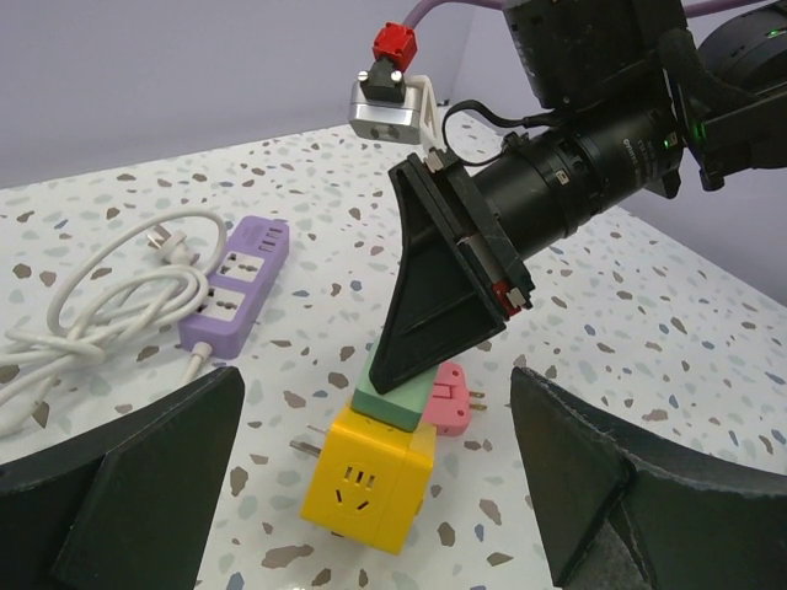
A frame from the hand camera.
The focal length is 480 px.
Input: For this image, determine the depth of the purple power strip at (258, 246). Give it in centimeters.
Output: 45.2 cm
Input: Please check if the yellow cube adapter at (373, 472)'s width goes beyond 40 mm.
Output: yep
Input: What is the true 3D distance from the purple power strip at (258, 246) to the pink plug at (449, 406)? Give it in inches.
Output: 9.1 in
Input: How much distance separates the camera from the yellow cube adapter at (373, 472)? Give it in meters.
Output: 0.250 m
